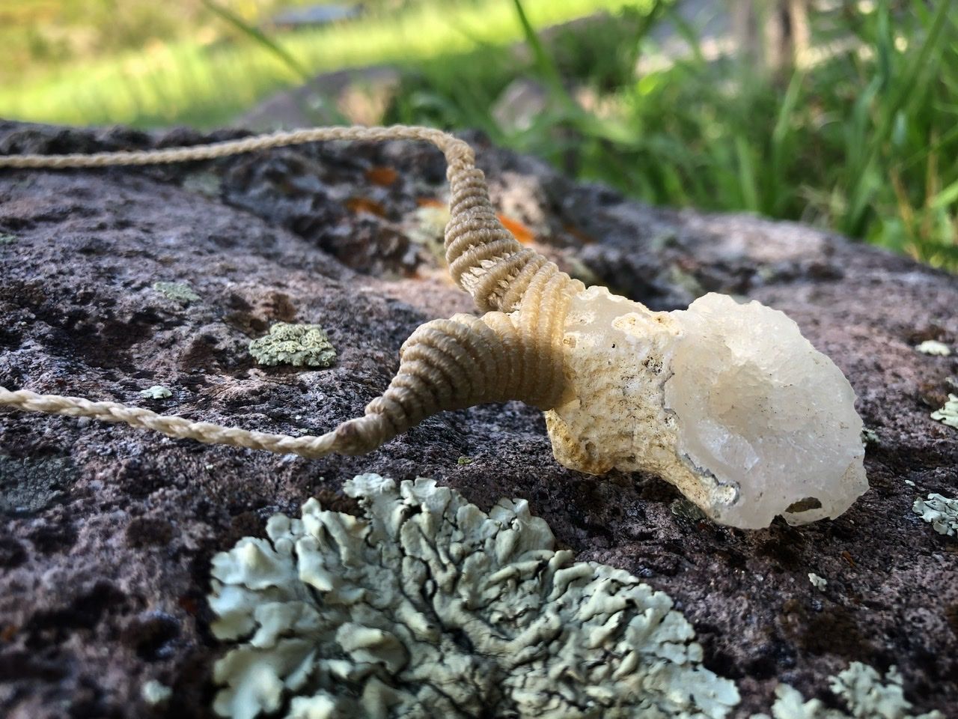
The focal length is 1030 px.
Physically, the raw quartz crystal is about 0.039 m in length.
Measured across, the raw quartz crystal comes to 0.025 m.
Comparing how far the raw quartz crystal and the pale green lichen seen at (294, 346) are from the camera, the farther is the pale green lichen.
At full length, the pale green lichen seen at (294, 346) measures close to 0.012 m.
